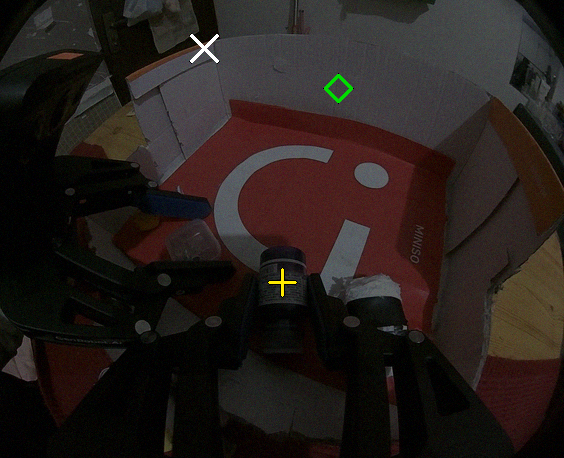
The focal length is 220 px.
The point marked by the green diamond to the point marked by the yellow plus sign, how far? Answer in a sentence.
Going straight from the point marked by the green diamond to the point marked by the yellow plus sign covers 173 mm.
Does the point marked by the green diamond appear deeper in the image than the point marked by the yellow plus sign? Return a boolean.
True
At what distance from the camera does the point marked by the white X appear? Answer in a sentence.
The depth of the point marked by the white X is 161 mm.
